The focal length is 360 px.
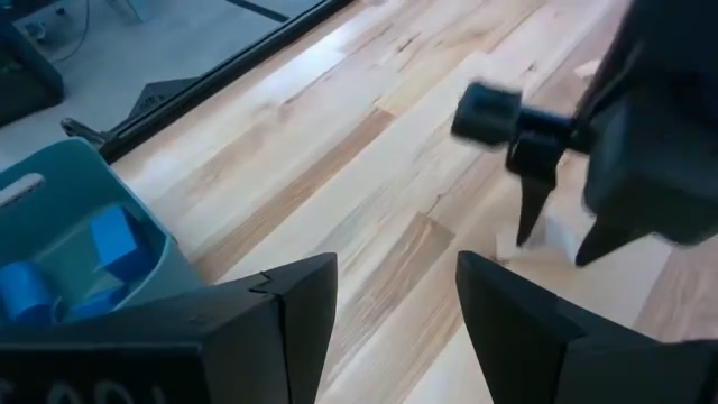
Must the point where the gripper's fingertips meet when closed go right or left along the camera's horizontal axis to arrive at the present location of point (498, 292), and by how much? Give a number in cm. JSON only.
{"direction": "right", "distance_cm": 1.9}

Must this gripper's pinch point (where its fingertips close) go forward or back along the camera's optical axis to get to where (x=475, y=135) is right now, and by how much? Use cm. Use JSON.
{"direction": "forward", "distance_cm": 10.7}

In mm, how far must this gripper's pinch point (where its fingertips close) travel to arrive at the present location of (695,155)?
103

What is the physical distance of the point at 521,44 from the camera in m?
0.441

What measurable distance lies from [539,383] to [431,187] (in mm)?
285

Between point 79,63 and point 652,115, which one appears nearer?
point 652,115

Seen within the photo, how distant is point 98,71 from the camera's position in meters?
2.217

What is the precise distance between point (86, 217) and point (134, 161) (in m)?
0.090

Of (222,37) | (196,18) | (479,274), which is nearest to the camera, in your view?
(479,274)

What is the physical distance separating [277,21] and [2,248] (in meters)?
2.233

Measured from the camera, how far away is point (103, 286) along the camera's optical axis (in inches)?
12.70

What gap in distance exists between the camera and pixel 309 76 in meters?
0.464

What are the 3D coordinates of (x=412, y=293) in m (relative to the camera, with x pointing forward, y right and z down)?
(0.288, 0.039, 0.069)

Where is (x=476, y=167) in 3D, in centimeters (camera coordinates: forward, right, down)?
(34.8, 10.9, -3.6)

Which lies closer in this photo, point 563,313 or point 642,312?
point 563,313

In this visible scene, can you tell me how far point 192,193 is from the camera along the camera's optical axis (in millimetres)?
383

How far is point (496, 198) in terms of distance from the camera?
1.070 ft

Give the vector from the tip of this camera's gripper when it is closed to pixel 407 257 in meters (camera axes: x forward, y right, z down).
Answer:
(0.197, 0.028, 0.025)

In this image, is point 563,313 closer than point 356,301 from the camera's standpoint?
Yes

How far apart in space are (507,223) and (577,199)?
65 mm

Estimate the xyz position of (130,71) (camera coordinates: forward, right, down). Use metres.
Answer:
(2.159, -1.391, -0.807)

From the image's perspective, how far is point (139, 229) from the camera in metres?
0.336

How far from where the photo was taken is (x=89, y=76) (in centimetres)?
218.8

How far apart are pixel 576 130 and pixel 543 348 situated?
18.0cm

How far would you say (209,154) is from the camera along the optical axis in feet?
1.359

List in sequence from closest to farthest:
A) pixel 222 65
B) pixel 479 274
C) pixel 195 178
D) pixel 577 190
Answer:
pixel 479 274, pixel 577 190, pixel 195 178, pixel 222 65

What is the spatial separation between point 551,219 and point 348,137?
0.705 ft
